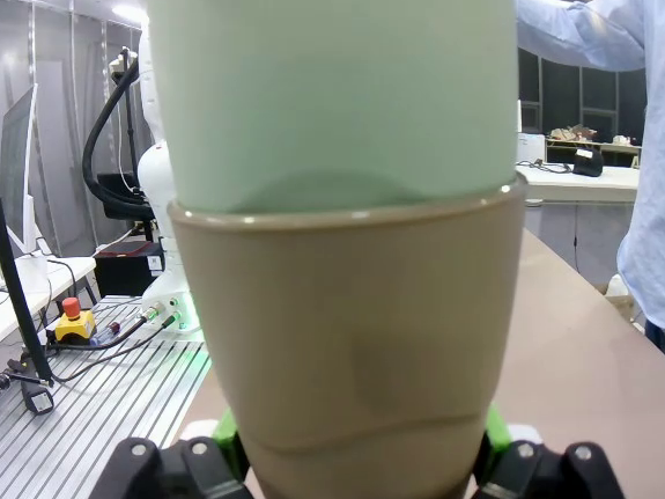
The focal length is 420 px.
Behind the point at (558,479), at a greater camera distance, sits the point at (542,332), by 43.9 cm.
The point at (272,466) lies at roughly 8.4 cm from the camera.
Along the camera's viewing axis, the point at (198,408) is 41.6 cm out.
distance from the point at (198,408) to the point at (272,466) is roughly 38.0 cm
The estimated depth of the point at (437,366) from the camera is 7.1 cm.
